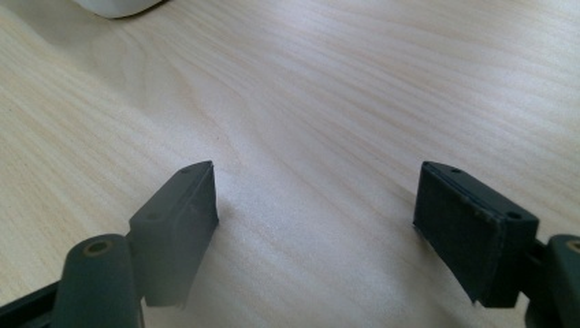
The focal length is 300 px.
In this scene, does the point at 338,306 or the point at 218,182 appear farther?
the point at 218,182

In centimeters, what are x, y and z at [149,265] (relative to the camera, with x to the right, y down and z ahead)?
(-2.9, 2.2, 6.2)

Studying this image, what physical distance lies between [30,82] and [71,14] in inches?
2.07

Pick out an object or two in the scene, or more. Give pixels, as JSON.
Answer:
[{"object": "bin", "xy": [116, 6]}]

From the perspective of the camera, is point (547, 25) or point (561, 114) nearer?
point (561, 114)

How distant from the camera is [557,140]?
0.397 feet

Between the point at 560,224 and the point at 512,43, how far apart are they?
0.316 ft

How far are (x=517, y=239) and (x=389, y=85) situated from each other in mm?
92

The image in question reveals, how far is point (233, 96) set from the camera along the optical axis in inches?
5.27

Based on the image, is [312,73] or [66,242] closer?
[66,242]

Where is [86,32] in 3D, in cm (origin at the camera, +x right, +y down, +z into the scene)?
(-10.9, -7.0, 15.8)

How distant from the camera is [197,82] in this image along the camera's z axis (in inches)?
5.44

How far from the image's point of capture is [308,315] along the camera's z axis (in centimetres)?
9.0

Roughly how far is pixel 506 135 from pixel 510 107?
1.7 centimetres

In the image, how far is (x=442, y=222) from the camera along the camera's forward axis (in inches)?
3.08

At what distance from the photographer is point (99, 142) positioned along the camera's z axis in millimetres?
122

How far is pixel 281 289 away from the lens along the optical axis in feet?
0.31

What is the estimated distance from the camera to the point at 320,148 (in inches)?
4.72
